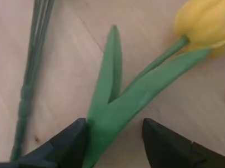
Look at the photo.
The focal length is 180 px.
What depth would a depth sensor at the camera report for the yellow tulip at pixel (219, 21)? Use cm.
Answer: 8.3 cm
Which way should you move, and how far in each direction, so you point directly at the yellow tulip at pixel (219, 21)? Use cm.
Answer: 4.5 cm to the right, then 5.9 cm up
